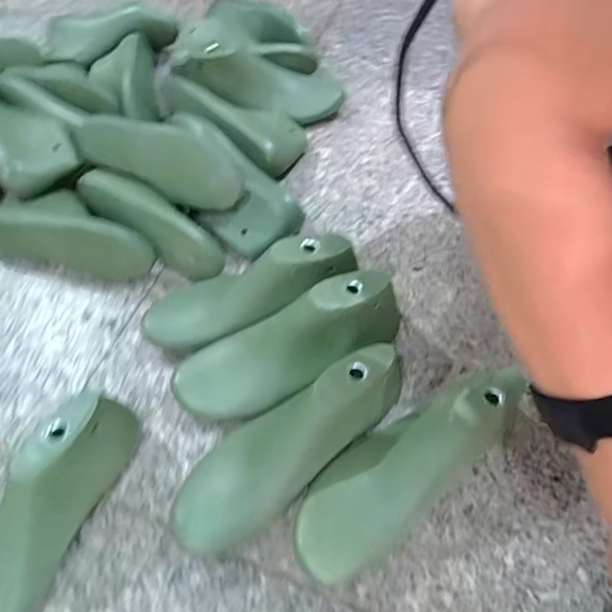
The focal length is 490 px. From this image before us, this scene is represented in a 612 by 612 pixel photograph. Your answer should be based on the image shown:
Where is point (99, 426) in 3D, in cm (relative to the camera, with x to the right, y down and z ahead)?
(-15.6, 9.0, 38.9)

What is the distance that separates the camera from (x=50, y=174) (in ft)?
1.807

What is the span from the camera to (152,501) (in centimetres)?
41.9

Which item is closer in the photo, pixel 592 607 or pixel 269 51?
pixel 592 607

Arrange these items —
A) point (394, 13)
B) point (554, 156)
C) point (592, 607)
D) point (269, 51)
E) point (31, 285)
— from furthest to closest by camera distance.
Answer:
point (394, 13) → point (269, 51) → point (31, 285) → point (592, 607) → point (554, 156)

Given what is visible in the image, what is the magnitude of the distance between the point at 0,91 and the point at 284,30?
1.214 feet

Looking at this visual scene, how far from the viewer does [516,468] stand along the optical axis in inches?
15.92

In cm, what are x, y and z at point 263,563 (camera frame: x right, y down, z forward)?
(-3.1, 19.4, 39.1)

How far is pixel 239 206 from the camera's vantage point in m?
0.514

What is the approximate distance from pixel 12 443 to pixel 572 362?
451mm

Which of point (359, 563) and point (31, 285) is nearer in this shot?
point (359, 563)

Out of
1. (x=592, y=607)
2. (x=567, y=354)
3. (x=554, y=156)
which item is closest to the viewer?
(x=554, y=156)

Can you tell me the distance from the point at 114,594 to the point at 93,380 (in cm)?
17.9

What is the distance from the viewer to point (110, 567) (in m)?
0.399

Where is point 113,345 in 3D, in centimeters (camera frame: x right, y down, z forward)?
(-18.8, 3.8, 49.9)

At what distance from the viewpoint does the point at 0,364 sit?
19.74 inches

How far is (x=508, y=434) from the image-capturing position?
0.417 metres

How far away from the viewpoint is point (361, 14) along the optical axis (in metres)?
0.791

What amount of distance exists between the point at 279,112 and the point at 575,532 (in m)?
0.537

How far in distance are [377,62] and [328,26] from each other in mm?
134

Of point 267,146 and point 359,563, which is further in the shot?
point 267,146

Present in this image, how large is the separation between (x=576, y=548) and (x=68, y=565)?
0.386 m

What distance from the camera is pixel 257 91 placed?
2.025 ft
